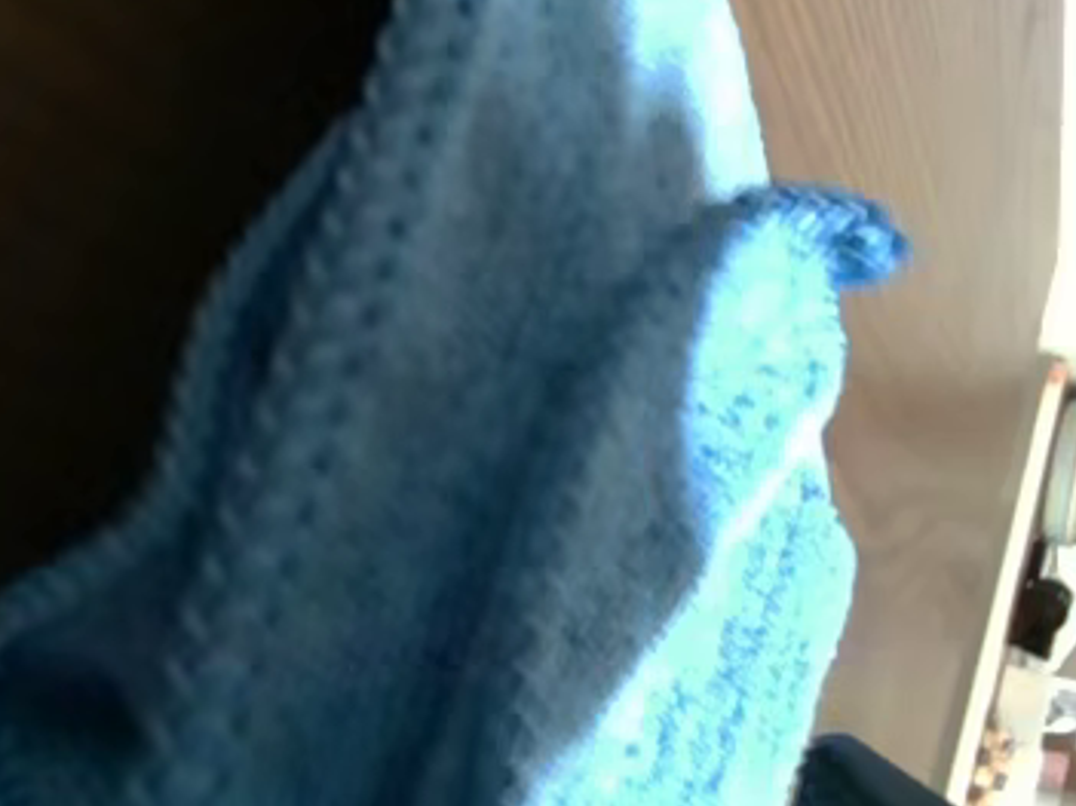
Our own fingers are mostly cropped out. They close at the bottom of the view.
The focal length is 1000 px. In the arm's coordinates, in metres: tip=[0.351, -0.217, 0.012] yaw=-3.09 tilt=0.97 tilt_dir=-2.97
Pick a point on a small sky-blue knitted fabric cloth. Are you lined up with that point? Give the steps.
Small sky-blue knitted fabric cloth: pixel (375, 721)
Spot straight below the gripper: (247, 691)
Offset right in the picture: about -0.016 m (measured in the arm's xy plane; from this camera angle, the point appears right of the landing spot)
Offset up in the picture: about 0.020 m (measured in the arm's xy plane; from this camera angle, the point appears below the landing spot)
Picture right, in the arm's axes = (cos(yaw), sin(yaw)) = (cos(-3.09), sin(-3.09)) = (-0.999, -0.052)
Picture up, in the arm's axes = (-sin(yaw), cos(yaw)) = (0.052, -0.999)
Move = offset right * picture right + offset up * picture up = -0.016 * (-0.999, -0.052) + 0.020 * (0.052, -0.999) = (0.017, -0.019) m
Goal = tip + move = (0.351, -0.217) + (0.017, -0.019) = (0.368, -0.236) m
Length of the move = sqrt(0.017^2 + (-0.019)^2) = 0.025 m
Lined up (within 0.02 m)? 0.025 >= 0.02, so no
